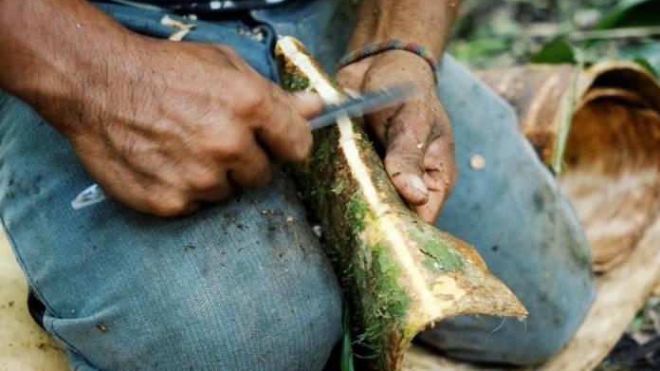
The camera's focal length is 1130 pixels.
the colorful woven bracelet located at [391, 46] depth value (centimetres) ... 76.8
est. length of the colorful woven bracelet located at [391, 46] (centimetres) ... 6.5
